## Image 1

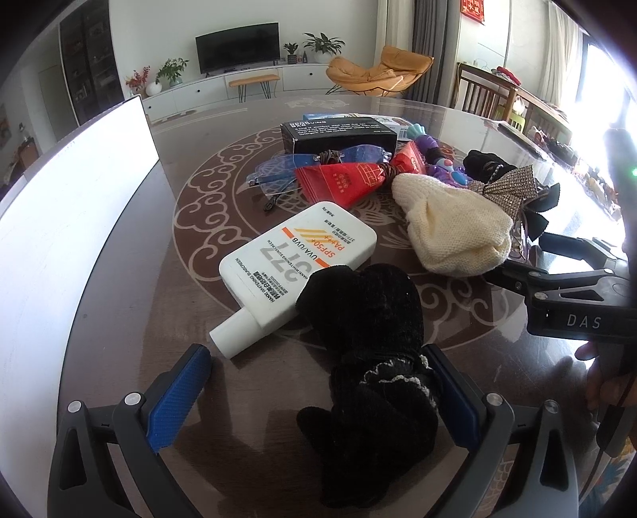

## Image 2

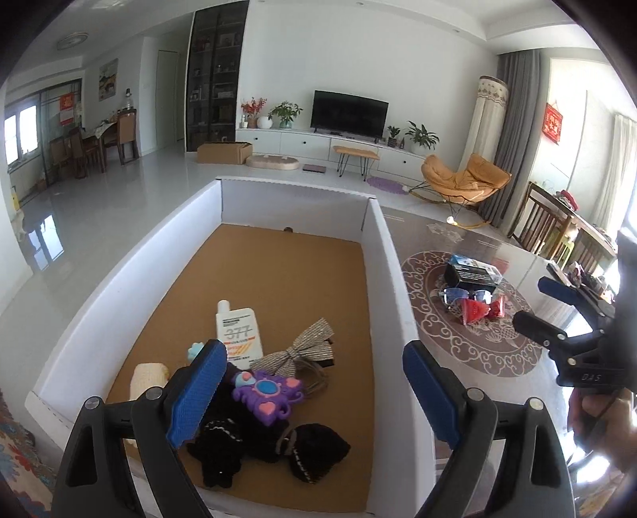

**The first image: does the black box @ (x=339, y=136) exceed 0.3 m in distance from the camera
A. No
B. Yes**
A

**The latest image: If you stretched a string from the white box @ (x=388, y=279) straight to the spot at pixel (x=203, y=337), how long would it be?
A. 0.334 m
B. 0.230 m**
B

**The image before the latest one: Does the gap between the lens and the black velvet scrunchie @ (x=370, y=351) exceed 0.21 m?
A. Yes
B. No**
B

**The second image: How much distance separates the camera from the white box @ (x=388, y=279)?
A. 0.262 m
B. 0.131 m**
A

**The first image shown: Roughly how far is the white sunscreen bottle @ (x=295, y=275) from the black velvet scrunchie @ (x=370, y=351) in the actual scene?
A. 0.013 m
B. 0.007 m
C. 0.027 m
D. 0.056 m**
D

